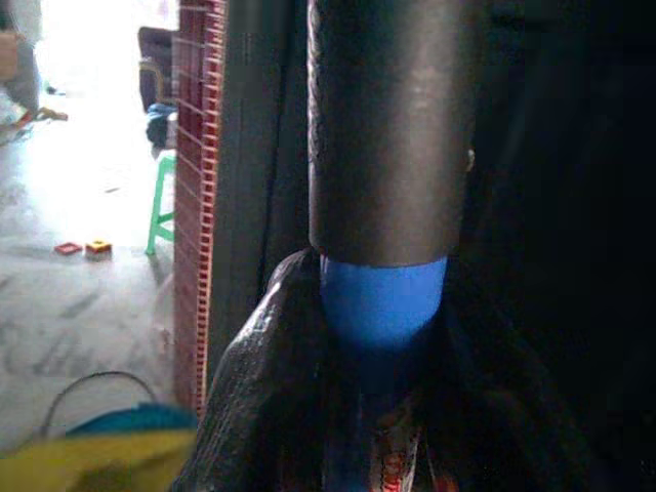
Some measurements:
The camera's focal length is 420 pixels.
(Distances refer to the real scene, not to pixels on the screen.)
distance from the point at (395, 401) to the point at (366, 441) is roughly one centimetre
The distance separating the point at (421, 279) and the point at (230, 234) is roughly sixty-seven centimetres.
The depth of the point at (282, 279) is seven centimetres.
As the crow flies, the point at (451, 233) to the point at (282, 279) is three centimetres.
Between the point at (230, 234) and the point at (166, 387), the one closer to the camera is the point at (230, 234).
